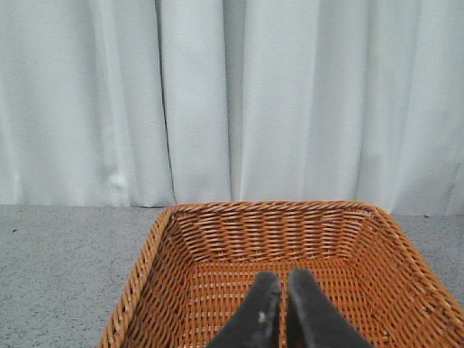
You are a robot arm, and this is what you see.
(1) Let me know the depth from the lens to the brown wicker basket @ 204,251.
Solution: 18.8 inches
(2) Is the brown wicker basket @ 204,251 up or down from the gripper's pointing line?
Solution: down
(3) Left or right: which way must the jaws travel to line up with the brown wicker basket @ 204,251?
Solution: left
